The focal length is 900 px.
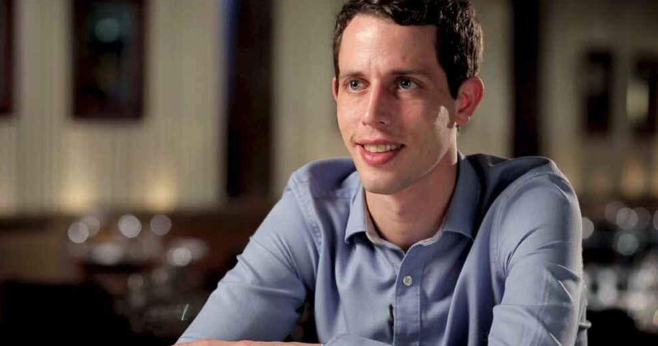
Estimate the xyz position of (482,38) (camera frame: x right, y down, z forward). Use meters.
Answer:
(0.27, -0.24, 1.59)

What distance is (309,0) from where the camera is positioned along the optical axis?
339 inches

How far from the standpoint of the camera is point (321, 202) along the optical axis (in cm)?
168

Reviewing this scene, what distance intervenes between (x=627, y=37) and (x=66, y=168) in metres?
7.86

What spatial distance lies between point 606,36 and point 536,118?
1856 millimetres

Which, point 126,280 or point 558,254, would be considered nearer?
point 558,254

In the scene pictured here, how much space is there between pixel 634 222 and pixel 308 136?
3.08 m

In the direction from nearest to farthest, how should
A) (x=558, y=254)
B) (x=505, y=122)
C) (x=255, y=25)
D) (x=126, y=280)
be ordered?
1. (x=558, y=254)
2. (x=126, y=280)
3. (x=255, y=25)
4. (x=505, y=122)

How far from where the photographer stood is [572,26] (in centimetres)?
1119

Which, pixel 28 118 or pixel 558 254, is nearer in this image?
pixel 558 254

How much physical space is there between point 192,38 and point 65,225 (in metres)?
1.99

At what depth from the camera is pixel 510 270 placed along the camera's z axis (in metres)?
1.46

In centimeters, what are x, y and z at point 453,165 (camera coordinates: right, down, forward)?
(22, -1, 158)

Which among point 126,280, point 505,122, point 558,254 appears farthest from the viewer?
point 505,122

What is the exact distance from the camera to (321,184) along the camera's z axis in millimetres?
1712

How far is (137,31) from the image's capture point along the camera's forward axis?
23.9 ft

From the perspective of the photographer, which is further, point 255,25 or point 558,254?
point 255,25

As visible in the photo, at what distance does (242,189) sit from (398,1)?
6582mm

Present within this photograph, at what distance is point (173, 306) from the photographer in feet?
12.2

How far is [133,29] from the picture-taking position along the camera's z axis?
727cm

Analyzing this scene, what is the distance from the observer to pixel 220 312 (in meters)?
1.63

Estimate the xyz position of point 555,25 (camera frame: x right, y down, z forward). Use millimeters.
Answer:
(2780, -1811, 11033)

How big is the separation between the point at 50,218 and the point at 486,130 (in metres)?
5.45
